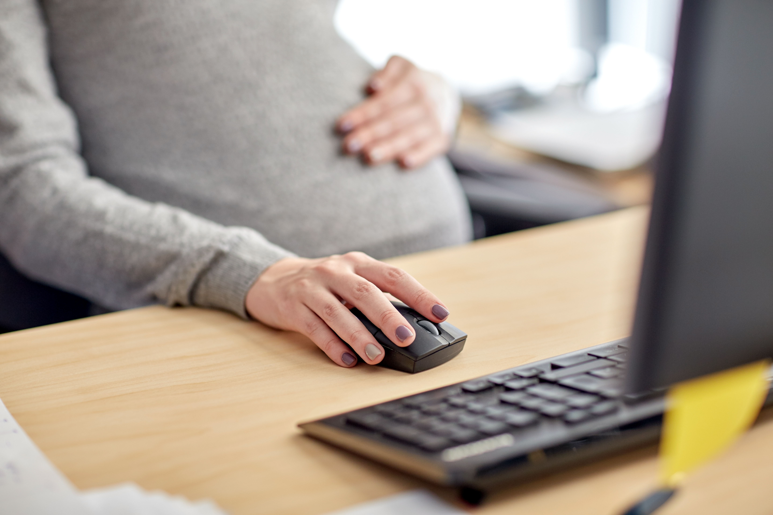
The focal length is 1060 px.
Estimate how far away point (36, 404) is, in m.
0.71
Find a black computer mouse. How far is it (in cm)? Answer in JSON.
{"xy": [422, 345], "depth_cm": 74.4}
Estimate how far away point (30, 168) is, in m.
0.96
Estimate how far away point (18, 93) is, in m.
0.98
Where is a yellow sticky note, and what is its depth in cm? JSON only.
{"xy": [708, 417], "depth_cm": 60.4}
